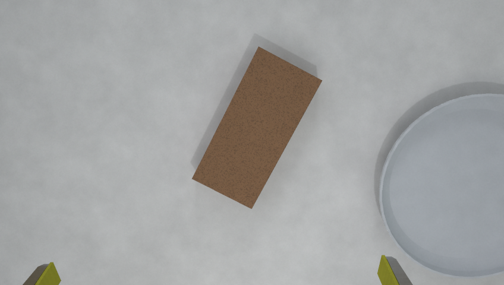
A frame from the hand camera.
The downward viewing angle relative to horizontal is 80 degrees.
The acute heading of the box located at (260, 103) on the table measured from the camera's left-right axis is 63 degrees.
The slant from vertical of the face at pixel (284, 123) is 90 degrees.
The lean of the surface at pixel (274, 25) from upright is 90 degrees.
